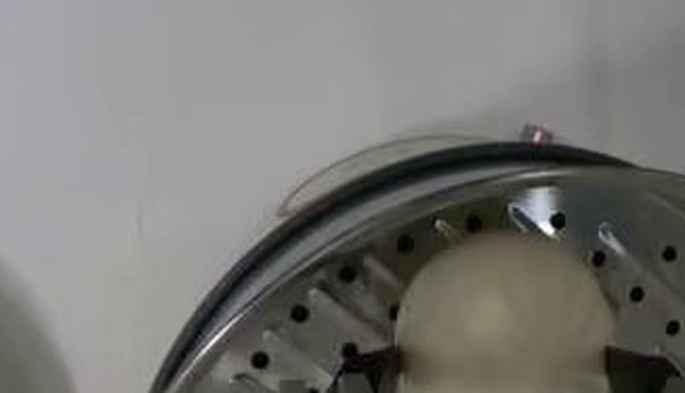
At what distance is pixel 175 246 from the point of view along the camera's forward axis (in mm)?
405

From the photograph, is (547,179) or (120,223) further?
(120,223)

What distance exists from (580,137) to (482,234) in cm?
18.1

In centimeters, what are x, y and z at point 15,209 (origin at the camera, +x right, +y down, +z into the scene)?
(-16.7, 0.7, 39.7)

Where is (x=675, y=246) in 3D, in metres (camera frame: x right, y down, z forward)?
(0.141, 0.021, 0.271)

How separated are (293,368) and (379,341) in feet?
0.114

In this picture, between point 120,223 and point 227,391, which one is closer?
point 227,391

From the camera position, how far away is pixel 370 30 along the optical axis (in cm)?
40.0

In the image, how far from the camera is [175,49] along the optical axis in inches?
15.47

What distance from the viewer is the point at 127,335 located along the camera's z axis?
409 mm

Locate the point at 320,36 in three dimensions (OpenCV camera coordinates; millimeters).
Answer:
(-10, -90, 398)

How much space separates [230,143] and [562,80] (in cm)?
20.1

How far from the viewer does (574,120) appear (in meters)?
0.413

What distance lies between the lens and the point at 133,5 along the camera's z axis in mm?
389

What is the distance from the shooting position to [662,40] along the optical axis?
16.25 inches

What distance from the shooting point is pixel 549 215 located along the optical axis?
0.266m

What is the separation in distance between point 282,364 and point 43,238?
0.620 feet

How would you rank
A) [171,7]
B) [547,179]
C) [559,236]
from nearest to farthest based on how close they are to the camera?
[547,179] < [559,236] < [171,7]

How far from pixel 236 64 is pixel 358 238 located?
0.222 m

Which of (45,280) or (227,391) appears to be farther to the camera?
(45,280)

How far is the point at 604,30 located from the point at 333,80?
172mm

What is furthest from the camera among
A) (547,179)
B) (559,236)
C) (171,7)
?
(171,7)

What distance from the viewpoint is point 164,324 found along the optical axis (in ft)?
1.345
